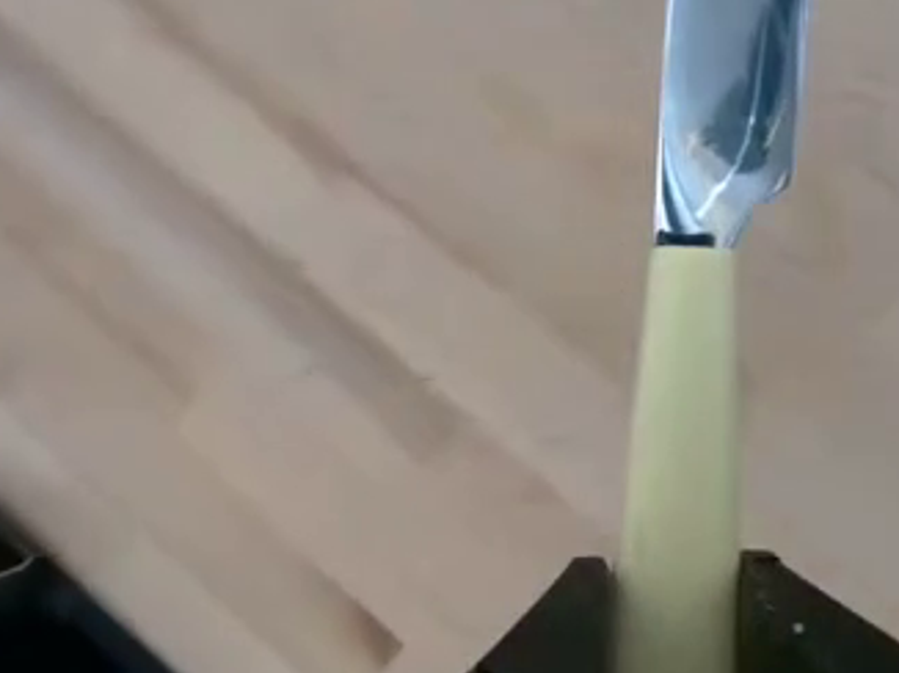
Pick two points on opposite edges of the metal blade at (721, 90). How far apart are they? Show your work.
Real size: about 1.6 cm
Edges: (660, 87), (800, 96)
Apparent size = sqrt((800 - 660)^2 + (96 - 87)^2) = 140 px
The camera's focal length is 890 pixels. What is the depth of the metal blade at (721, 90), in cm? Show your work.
Depth = focal length * real size / apparent size = 890 * 1.6 / 140 = 10.2 cm
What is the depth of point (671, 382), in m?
0.10
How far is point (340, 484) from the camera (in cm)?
37.0
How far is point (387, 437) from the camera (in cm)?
35.9
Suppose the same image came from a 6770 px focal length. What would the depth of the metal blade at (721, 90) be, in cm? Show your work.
Depth = focal length * real size / apparent size = 6770 * 1.6 / 140 = 77.4 cm
